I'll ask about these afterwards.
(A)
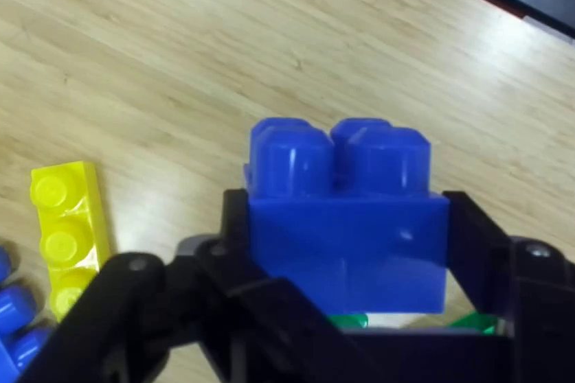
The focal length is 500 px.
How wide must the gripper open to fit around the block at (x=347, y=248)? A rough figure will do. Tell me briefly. The real width of the block at (x=347, y=248) is roughly 0.06 m.
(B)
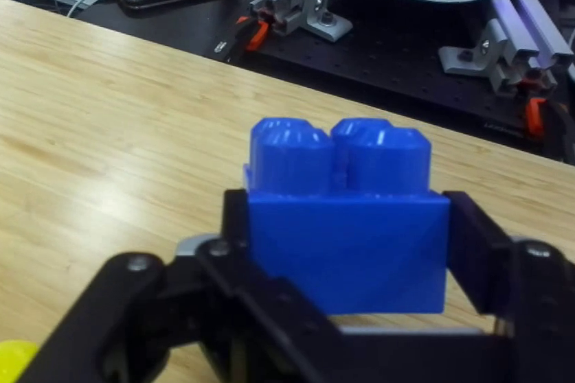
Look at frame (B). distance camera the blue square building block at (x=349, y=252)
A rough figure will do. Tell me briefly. The camera is separated from the blue square building block at (x=349, y=252) by 0.15 m.
